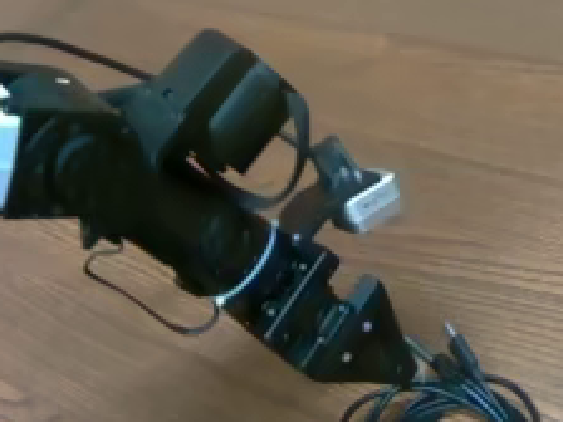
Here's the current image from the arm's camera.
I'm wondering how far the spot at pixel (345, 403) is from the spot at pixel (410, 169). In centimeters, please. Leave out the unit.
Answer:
25.3
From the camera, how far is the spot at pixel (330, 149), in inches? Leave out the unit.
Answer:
21.2
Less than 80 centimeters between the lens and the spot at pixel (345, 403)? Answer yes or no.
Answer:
Yes.
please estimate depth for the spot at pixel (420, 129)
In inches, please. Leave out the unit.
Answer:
31.9
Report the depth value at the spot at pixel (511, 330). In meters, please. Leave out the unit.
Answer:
0.616
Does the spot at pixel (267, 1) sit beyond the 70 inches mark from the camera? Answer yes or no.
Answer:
No.
